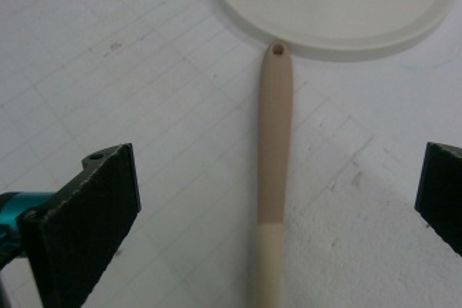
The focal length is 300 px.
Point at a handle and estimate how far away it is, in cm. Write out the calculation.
Pixel: (276, 158)
Edge pixels: (257, 174), (286, 176)
Apparent span = sqrt((286 - 257)^2 + (176 - 174)^2) = 29 px
Actual span ≈ 1.6 cm
Depth = focal length * actual span / apparent span = 300 * 1.6 / 29 = 16.6 cm
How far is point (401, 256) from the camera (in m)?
0.162
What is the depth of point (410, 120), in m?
0.198
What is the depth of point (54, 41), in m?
0.228
